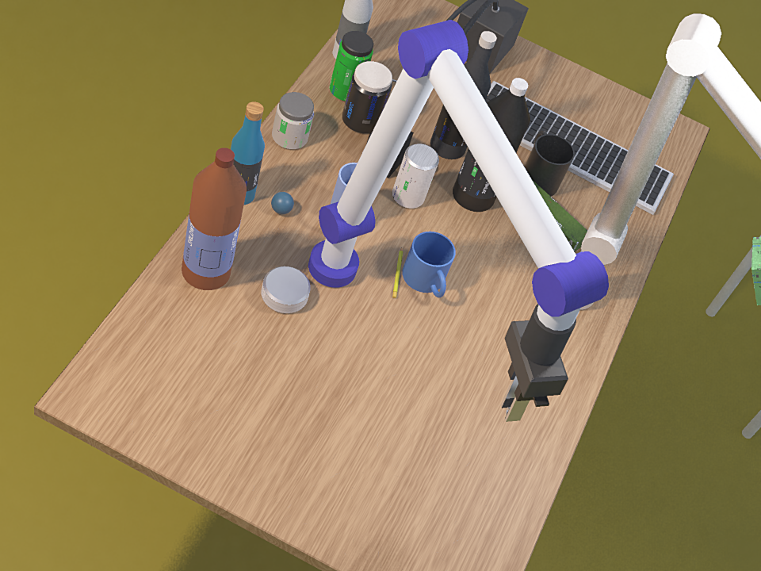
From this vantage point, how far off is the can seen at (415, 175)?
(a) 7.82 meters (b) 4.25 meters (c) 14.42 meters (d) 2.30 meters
(d)
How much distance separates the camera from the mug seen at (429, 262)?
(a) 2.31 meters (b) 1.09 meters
(a)
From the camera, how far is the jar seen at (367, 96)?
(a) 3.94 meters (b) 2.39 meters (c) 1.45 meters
(b)
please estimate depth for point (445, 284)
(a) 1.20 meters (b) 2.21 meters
(b)
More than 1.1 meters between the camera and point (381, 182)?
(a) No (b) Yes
(b)
